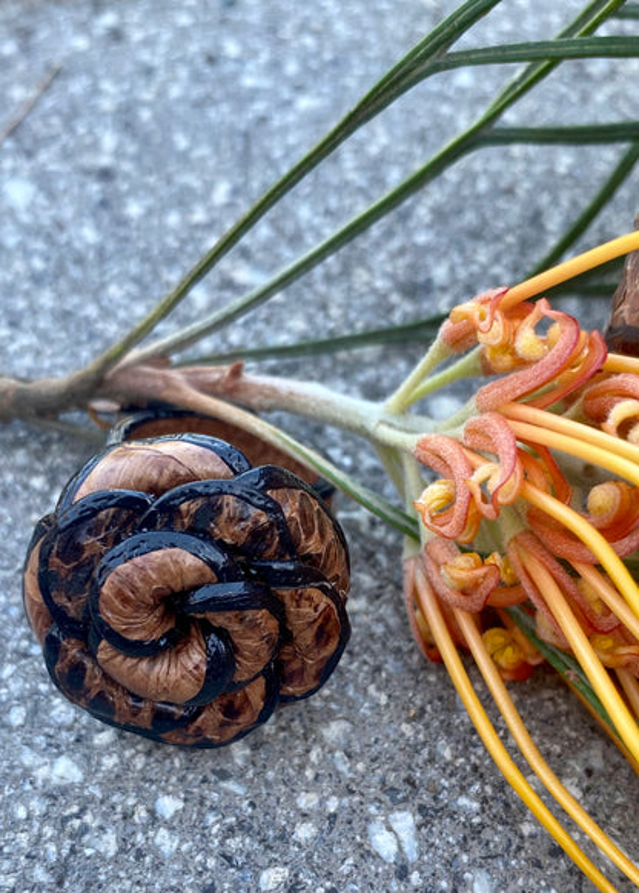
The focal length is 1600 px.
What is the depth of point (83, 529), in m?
0.137
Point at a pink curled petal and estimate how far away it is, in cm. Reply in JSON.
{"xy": [535, 369], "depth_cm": 13.7}
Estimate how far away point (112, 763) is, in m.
0.152
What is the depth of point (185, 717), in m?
0.141
